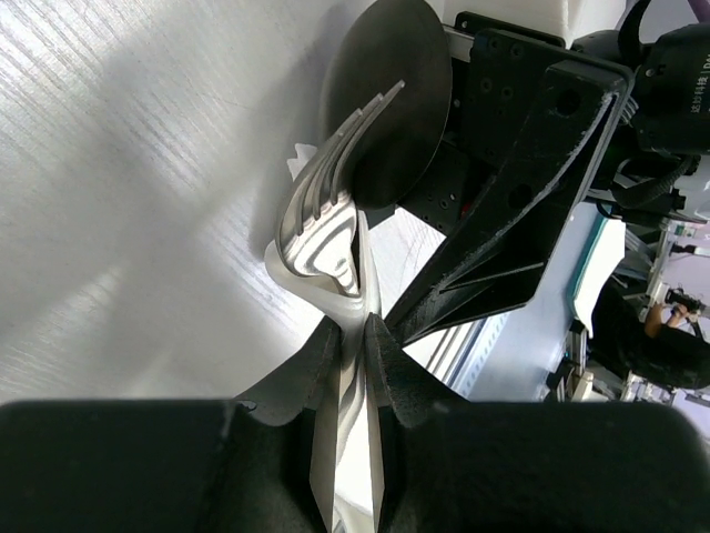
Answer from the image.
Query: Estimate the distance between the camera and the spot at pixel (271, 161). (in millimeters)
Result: approximately 196 millimetres
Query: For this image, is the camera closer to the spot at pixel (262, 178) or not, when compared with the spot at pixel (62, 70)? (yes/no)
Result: no
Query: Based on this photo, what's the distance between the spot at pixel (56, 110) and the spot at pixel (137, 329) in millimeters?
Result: approximately 81 millimetres
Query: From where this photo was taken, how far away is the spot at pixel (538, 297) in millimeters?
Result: approximately 624 millimetres
